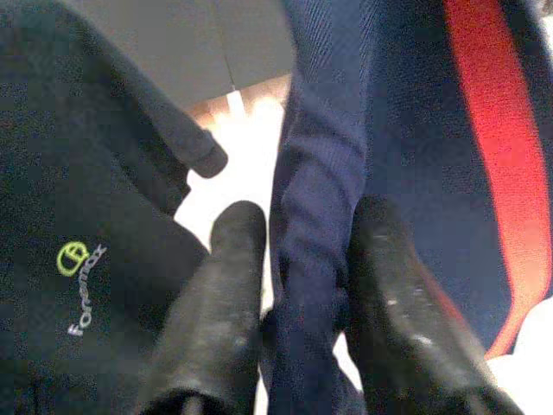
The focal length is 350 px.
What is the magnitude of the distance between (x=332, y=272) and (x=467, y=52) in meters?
0.069

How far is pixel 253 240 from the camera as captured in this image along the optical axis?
7.4 centimetres

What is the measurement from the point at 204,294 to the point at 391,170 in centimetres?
6.8

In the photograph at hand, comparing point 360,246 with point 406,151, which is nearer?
point 360,246

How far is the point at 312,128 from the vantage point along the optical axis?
3.02 inches

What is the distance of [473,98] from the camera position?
0.307 ft

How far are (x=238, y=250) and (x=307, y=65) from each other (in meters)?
0.045

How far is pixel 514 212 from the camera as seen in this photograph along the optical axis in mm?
107

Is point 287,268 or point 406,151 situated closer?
point 287,268

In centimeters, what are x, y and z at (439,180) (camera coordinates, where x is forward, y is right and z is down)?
(10.3, 4.9, -0.8)

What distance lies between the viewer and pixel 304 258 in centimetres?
7.0

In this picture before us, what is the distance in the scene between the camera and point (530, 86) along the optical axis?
90 mm

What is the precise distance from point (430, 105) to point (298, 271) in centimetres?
6.1

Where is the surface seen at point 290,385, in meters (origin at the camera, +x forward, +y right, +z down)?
(0.065, 0.003, 0.034)

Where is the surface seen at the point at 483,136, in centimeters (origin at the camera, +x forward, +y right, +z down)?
(9.7, 5.9, -2.0)

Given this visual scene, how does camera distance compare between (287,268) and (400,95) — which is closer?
(287,268)

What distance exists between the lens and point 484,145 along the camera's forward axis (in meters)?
0.098

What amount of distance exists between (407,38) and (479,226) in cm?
6.3

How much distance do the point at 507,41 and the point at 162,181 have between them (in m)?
0.339

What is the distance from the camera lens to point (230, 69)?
76.6 centimetres

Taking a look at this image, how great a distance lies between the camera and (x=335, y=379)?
6.8 centimetres
